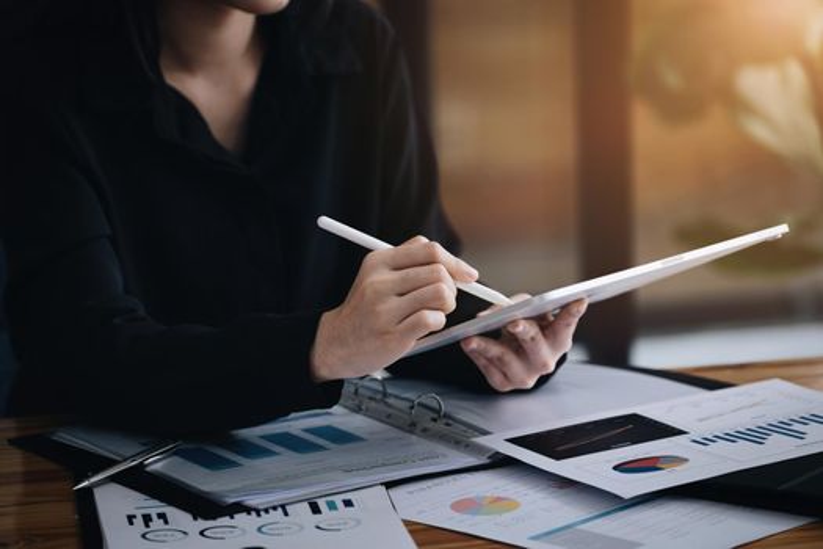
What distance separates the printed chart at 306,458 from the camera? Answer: 115.1 centimeters
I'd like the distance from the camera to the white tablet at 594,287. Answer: 113.6 centimeters
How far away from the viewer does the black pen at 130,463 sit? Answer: 113.8 centimeters
